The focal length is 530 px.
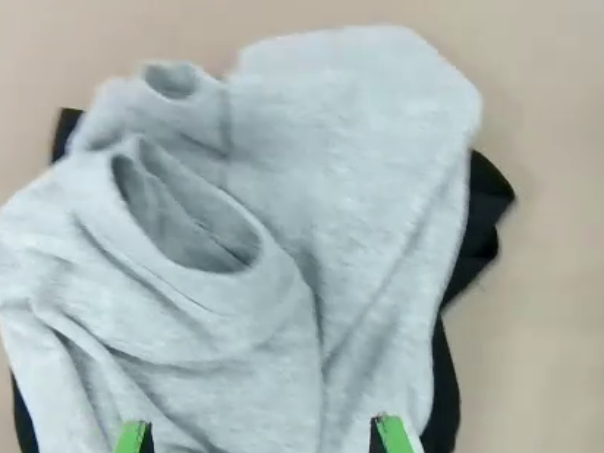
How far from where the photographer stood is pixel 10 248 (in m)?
0.198

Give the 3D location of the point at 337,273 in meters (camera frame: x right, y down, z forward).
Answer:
(0.015, 0.019, 0.214)

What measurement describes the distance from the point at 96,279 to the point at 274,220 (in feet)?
0.257

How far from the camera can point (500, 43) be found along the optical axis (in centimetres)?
27.5

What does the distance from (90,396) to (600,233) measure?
11.26 inches

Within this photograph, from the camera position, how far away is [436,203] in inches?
8.60

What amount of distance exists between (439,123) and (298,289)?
94 mm

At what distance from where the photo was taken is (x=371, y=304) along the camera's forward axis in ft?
0.700

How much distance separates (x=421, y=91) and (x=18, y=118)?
0.199 m

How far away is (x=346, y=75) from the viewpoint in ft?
0.705

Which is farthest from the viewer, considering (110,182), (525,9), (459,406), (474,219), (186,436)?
(525,9)

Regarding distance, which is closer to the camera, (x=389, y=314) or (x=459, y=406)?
(x=389, y=314)

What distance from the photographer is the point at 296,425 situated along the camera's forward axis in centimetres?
21.0

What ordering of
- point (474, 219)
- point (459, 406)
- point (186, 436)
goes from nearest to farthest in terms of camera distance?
point (186, 436), point (474, 219), point (459, 406)

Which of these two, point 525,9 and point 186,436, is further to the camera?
point 525,9

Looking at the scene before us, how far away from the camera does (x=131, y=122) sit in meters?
0.216

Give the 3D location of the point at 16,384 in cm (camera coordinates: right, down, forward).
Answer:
(-13.3, 7.3, 21.5)

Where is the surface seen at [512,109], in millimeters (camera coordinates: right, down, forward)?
(117, -66, 275)

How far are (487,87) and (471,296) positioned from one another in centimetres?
11.4

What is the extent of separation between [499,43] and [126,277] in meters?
0.232

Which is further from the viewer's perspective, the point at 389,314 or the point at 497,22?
the point at 497,22

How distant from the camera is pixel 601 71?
28.4 cm

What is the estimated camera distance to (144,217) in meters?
0.195
